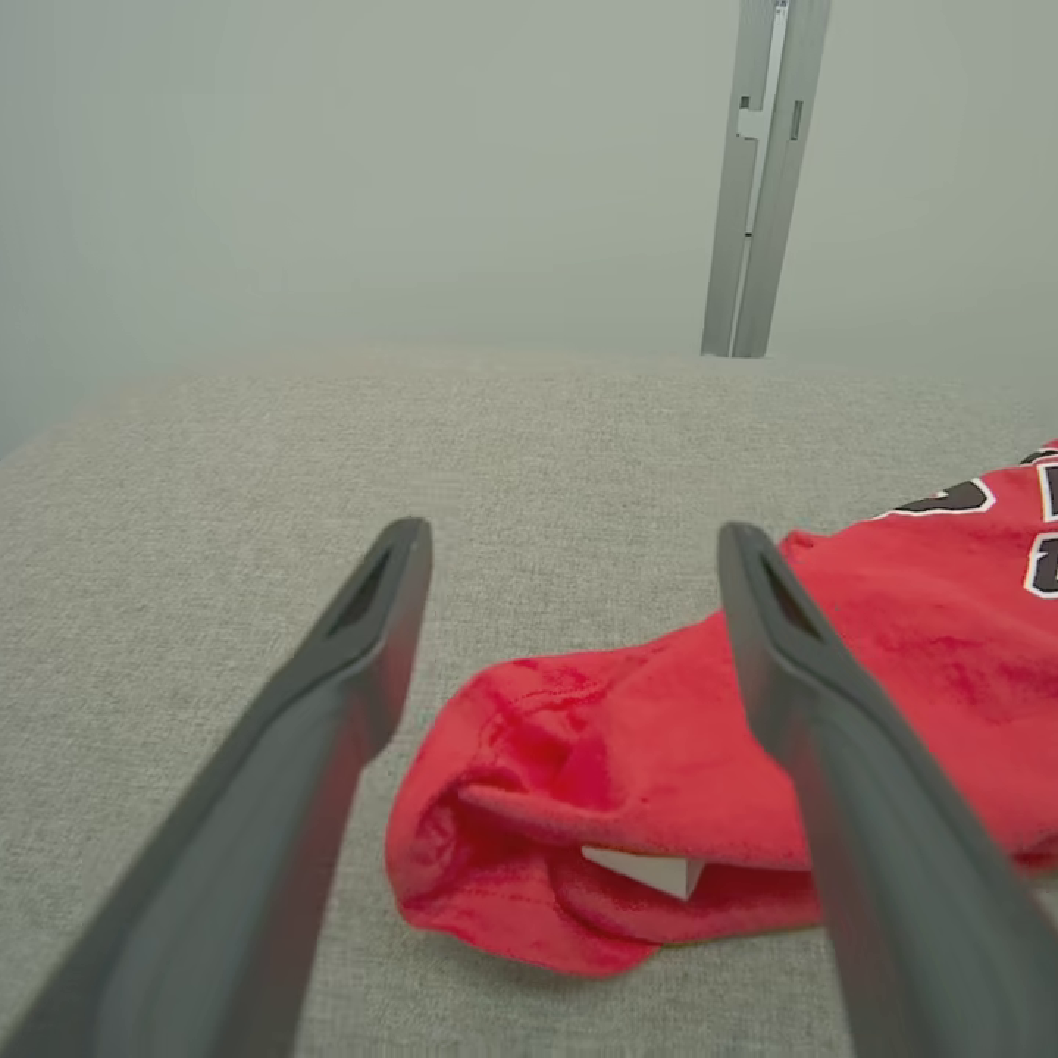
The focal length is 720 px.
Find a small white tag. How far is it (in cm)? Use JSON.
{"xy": [645, 870], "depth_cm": 17.6}
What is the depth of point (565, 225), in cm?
75.9
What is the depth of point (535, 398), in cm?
41.6
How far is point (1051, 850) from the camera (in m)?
0.175
